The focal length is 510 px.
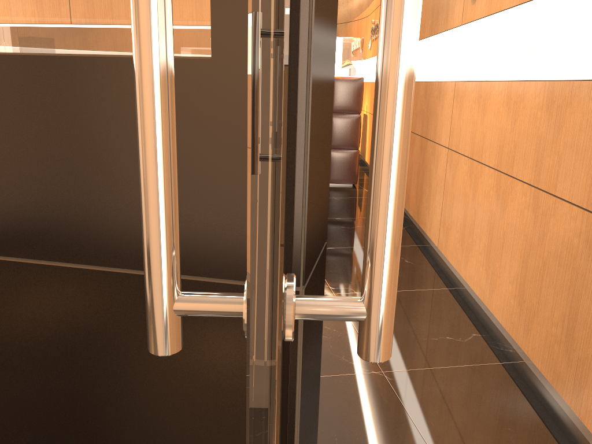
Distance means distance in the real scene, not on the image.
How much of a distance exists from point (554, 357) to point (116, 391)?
1.91 meters

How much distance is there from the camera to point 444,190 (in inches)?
163

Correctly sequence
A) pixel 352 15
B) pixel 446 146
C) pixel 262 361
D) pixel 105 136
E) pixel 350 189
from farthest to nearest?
1. pixel 352 15
2. pixel 350 189
3. pixel 446 146
4. pixel 105 136
5. pixel 262 361

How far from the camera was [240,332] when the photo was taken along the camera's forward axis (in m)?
1.27

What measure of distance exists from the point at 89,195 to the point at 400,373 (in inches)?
74.2

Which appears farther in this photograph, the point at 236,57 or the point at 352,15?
the point at 352,15

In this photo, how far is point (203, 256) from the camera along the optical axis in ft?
4.07

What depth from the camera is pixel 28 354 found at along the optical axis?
142 centimetres

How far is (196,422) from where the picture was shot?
4.49ft

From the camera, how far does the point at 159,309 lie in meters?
0.35

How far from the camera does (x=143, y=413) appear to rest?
4.58 feet

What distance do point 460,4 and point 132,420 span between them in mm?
3705

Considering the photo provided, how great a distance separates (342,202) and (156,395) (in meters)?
5.05

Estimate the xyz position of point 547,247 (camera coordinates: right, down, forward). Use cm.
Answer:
(119, 12, 241)

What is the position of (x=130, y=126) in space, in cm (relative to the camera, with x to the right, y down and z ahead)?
(-39, -22, 119)

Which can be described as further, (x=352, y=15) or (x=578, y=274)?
(x=352, y=15)

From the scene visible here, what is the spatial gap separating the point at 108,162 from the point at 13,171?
267 millimetres

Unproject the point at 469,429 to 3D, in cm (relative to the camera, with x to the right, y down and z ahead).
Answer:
(74, 88, 218)

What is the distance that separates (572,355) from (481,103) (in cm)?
179

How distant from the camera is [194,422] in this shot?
1371 millimetres

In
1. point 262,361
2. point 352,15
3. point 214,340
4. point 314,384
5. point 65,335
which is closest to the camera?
point 262,361

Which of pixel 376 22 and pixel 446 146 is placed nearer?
pixel 446 146

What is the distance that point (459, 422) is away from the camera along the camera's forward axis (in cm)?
222
